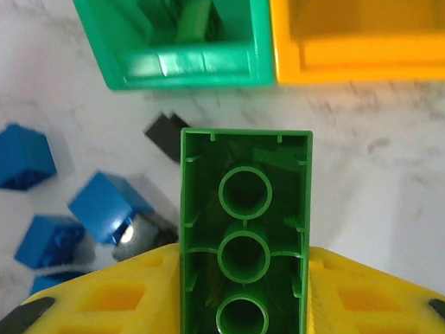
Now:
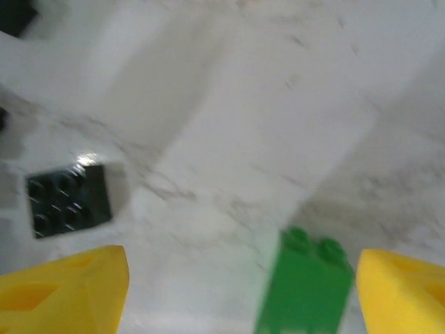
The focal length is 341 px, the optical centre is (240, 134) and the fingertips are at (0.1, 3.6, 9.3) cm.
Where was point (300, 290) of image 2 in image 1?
out of view
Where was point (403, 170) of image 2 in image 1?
out of view
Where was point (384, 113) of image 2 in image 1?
out of view
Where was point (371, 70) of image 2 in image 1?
out of view
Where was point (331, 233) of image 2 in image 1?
out of view
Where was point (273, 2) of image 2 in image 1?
[397, 148]
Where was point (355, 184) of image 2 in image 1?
out of view
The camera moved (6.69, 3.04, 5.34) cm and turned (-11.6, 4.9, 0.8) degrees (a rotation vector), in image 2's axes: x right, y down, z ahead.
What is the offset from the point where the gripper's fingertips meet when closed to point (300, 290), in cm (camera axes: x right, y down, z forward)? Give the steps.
In image 1: out of view, so can't triangulate
Estimated depth ≈ 13.5 cm
Right of the camera = (x - centre x) × depth / focal length = (300 - 240) × 13.5 / 341 = 2.4 cm
Down from the camera = (y - centre y) × depth / focal length = (290 - 134) × 13.5 / 341 = 6.2 cm
From the fingertips = (right, down, depth) - fingertips = (2.4, 6.2, 13.5) - (0.1, 3.6, 9.3) = (2.3, 2.6, 4.2) cm
Between the fingers? no
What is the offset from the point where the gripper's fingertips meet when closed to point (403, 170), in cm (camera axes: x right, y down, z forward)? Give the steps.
In image 1: out of view, so can't triangulate
Estimated depth ≈ 16.3 cm
Right of the camera = (x - centre x) × depth / focal length = (403 - 240) × 16.3 / 341 = 7.8 cm
Down from the camera = (y - centre y) × depth / focal length = (170 - 134) × 16.3 / 341 = 1.7 cm
From the fingertips = (right, down, depth) - fingertips = (7.8, 1.7, 16.3) - (0.1, 3.6, 9.3) = (7.7, -1.9, 7.0) cm
Between the fingers? no
